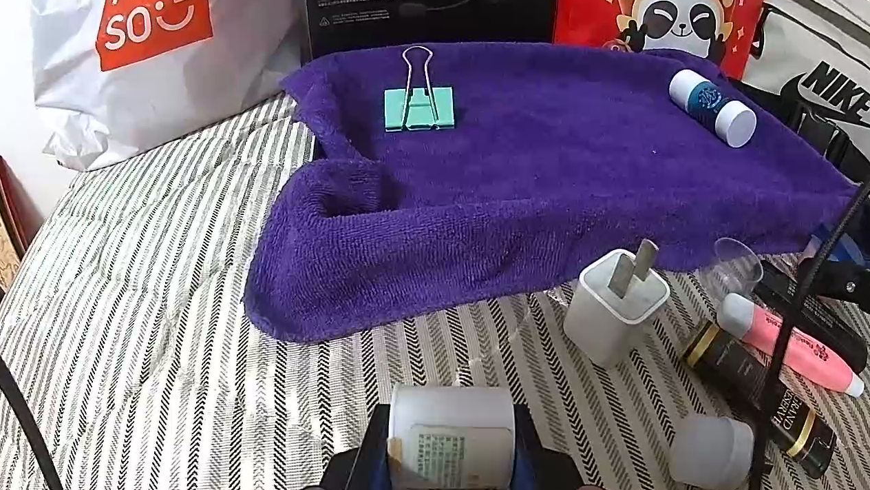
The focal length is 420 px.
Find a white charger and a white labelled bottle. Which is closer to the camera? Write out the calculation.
White charger: at (619, 307), depth ≈ 12.4 cm
White labelled bottle: at (450, 424), depth ≈ 10.1 cm
Depths: 10.1 < 12.4
Closer to the camera: white labelled bottle
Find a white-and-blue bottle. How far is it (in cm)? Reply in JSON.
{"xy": [712, 107], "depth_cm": 24.9}
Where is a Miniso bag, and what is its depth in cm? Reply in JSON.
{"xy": [154, 4], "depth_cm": 16.0}
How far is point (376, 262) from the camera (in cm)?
13.5
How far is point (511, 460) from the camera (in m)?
0.101
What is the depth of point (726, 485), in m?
0.100
